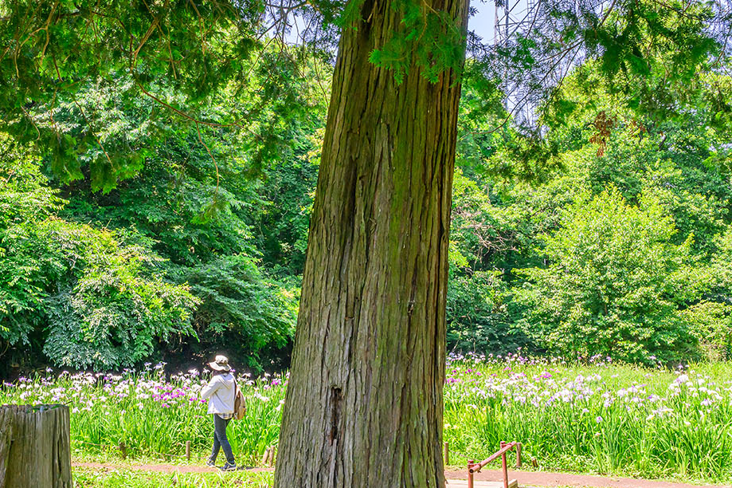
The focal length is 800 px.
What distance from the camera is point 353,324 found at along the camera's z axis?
364 cm

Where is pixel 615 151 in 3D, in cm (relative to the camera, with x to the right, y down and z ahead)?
(832, -310, 2839)

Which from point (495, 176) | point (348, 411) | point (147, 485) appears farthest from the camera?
point (147, 485)

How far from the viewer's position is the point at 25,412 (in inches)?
133

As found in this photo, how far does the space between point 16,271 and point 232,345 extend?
7.42 metres

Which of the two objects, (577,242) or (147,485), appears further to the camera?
(577,242)

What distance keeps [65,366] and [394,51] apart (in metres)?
14.6

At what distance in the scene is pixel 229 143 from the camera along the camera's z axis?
36.4ft

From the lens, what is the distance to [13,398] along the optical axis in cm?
1318

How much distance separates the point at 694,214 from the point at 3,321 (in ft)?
72.7

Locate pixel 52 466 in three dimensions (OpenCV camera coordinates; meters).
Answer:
(-1.42, 1.00, 3.44)

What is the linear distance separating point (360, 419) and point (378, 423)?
8 cm

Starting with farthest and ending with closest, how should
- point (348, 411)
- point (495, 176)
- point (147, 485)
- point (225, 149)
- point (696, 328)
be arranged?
point (696, 328)
point (225, 149)
point (147, 485)
point (495, 176)
point (348, 411)

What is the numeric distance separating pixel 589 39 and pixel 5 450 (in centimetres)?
363

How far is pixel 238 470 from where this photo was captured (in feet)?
30.9

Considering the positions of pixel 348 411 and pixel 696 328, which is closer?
pixel 348 411

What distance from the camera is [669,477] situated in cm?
976

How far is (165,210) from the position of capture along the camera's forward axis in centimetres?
1886

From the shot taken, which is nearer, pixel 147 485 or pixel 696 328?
pixel 147 485

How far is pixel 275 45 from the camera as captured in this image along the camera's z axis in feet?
23.0

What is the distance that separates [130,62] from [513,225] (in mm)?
20972

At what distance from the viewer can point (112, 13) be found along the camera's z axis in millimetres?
6623

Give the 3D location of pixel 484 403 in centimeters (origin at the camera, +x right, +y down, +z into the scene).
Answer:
(170, 234, 1183)
